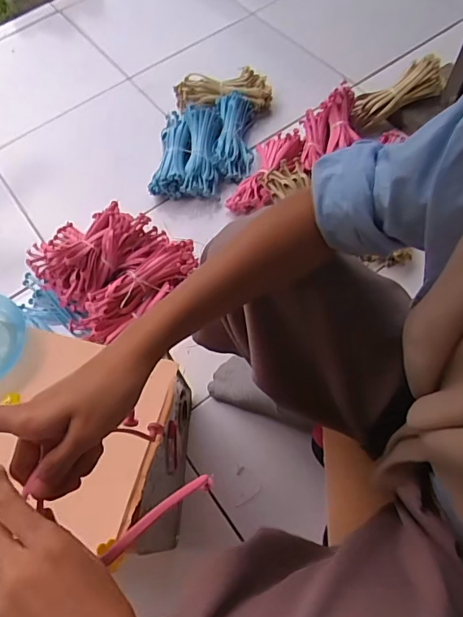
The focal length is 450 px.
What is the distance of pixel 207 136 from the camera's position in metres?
0.915

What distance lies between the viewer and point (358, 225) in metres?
0.336

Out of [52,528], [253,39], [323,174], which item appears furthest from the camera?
[253,39]

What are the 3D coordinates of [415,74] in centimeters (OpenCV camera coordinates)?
(35.9, -45.7, 88.3)

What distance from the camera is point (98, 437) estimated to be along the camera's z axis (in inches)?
11.25

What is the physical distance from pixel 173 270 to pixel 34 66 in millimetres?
843

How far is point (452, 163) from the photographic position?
25.9cm

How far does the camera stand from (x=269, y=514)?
2.167 ft

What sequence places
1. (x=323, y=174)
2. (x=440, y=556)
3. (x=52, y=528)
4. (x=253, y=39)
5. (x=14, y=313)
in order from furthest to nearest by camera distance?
(x=253, y=39)
(x=14, y=313)
(x=440, y=556)
(x=323, y=174)
(x=52, y=528)

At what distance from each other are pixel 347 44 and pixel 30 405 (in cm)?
133.5

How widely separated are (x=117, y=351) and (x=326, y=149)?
72.3 centimetres

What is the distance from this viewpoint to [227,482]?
69.5 centimetres

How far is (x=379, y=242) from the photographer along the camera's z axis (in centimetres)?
34.4

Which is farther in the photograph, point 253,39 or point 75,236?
point 253,39

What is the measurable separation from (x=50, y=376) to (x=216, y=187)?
1.706 feet

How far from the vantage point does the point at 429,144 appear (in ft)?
0.923

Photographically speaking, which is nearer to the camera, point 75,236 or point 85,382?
point 85,382

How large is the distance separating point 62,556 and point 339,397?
0.303 metres

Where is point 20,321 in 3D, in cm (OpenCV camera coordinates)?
(-25.8, 1.5, 55.3)

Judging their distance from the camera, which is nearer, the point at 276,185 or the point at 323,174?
the point at 323,174

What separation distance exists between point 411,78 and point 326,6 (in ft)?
1.383

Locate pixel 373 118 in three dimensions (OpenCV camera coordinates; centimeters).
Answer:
(28.7, -38.6, 91.8)

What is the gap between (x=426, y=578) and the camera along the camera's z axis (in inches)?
14.95
